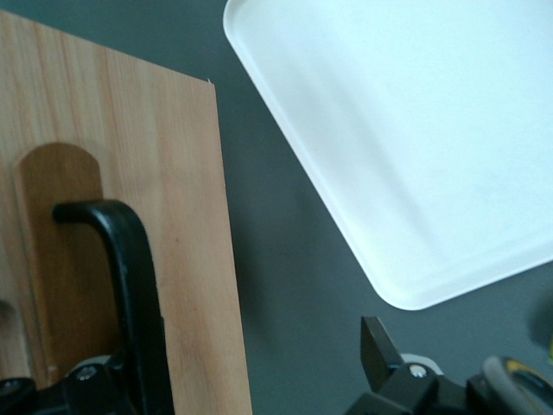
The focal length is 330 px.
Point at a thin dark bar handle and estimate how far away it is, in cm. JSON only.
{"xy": [122, 231], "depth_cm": 11.2}
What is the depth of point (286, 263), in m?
0.389
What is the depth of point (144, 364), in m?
0.115
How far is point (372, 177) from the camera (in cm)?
33.0
